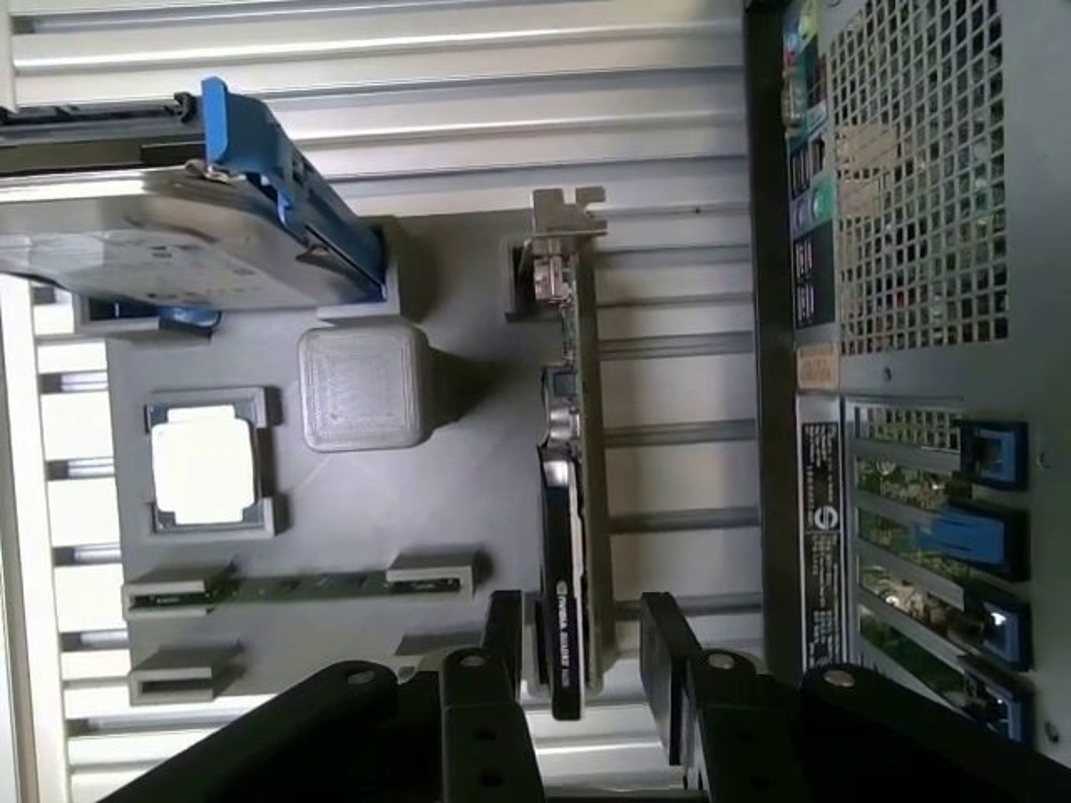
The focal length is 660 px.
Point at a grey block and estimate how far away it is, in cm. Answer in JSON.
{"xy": [365, 385], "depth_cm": 15.0}
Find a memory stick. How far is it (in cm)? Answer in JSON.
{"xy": [302, 586], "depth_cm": 28.2}
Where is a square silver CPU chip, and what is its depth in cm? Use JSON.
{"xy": [206, 464], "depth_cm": 27.6}
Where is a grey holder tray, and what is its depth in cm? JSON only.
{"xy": [450, 504], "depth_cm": 29.1}
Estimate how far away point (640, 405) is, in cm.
29.5
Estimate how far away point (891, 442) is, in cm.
24.0
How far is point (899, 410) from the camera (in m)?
0.198
